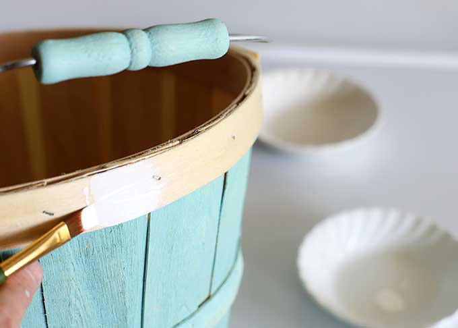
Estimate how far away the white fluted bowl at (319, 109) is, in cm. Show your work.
Edge pixels: (263, 109), (379, 109)
Physical size ~ 19.3 cm
Size in pixels = 379 - 263 = 116 px
Focal length ~ 590 px
Distance = focal length * physical size / size in pixels = 590 * 19.3 / 116 = 98.2 cm
